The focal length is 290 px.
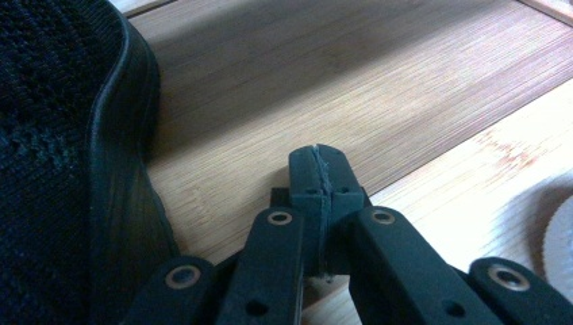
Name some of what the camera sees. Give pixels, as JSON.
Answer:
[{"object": "black shoe", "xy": [68, 176]}]

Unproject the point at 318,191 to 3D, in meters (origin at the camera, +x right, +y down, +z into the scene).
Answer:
(0.008, 0.007, 0.077)

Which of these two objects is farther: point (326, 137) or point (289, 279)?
point (326, 137)

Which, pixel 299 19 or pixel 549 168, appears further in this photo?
pixel 299 19

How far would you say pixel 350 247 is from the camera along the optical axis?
7.6cm

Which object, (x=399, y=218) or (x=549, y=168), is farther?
(x=549, y=168)

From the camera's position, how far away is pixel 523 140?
118 mm

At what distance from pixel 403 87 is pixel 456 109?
0.025m

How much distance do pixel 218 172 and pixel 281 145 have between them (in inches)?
1.17

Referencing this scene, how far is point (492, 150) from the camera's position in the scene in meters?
0.117

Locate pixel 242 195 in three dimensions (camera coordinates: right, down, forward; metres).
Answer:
(-0.018, 0.013, 0.119)

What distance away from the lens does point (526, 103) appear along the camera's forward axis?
0.127 metres

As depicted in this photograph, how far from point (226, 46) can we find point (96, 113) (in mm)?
91

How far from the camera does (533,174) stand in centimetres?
11.3

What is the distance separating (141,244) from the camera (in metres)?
0.085

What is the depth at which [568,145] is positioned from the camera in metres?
0.117

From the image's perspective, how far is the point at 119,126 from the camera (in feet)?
0.376

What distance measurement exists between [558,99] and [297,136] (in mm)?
113
